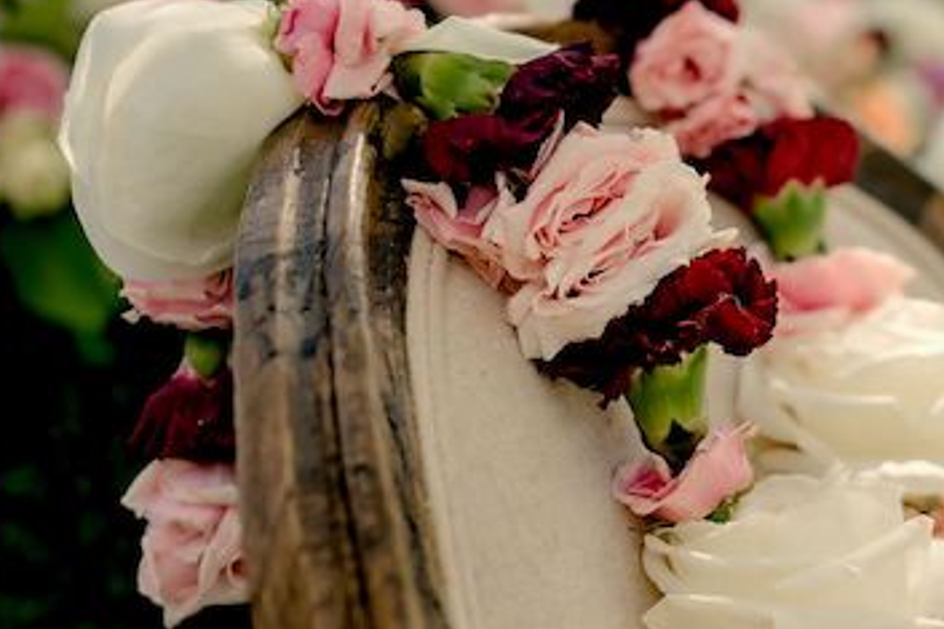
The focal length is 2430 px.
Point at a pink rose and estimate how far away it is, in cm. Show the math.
Position in the image: (597, 234)
Edges: (514, 325), (672, 143)
Apparent size = sqrt((672 - 514)^2 + (325 - 143)^2) = 241 px
True size: about 5.3 cm
Distance from the camera = focal length * true size / apparent size = 2430 * 5.3 / 241 = 53.4 cm
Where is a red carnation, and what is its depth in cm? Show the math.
Position in the image: (677, 322)
Edges: (552, 376), (771, 282)
Apparent size = sqrt((771 - 552)^2 + (376 - 282)^2) = 238 px
True size: about 5.4 cm
Distance from the camera = focal length * true size / apparent size = 2430 * 5.4 / 238 = 55.1 cm
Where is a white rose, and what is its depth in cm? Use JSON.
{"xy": [902, 386], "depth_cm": 62.4}
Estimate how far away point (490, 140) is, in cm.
52.9
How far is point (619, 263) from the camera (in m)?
0.54
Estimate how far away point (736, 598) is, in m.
0.53
